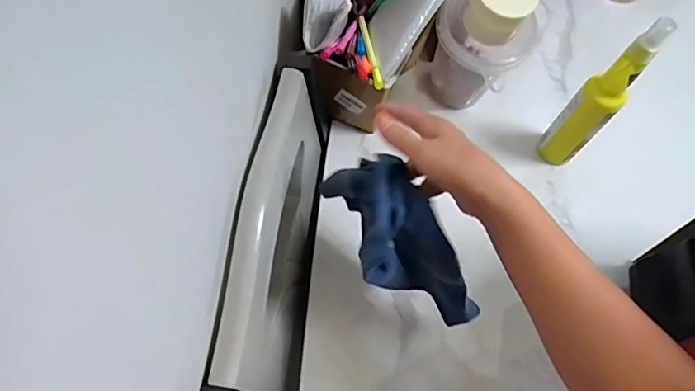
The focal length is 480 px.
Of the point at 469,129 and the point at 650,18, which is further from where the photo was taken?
the point at 650,18

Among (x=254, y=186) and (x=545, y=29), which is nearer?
(x=254, y=186)

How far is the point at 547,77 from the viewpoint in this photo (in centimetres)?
75.2

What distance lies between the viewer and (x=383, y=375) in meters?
0.54

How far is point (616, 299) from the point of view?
347 mm

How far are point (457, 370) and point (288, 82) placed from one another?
37.0 centimetres

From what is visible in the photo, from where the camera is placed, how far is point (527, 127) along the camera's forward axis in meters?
0.74

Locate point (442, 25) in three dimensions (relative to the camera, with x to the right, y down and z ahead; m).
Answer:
(0.116, -0.207, 0.587)

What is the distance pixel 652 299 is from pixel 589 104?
23.3 cm

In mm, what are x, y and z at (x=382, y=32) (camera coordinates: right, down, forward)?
(44, -203, 600)

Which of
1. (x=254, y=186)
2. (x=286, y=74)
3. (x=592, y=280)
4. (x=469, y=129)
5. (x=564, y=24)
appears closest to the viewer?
(x=592, y=280)

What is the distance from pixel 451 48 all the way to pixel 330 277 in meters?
0.31

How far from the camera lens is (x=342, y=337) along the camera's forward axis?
0.55m

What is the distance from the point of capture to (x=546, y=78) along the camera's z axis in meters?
0.75

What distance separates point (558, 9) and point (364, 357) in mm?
665

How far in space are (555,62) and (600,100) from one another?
22.4 cm

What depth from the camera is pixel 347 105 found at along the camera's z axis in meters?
0.64

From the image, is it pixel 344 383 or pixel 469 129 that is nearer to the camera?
pixel 344 383

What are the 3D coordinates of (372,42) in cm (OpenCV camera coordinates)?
(3.1, -19.1, 60.2)

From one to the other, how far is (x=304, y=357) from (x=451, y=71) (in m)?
0.43

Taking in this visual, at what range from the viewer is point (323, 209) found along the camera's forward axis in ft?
2.15

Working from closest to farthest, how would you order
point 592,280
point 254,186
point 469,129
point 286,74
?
1. point 592,280
2. point 254,186
3. point 286,74
4. point 469,129

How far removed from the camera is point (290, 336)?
1.823 feet
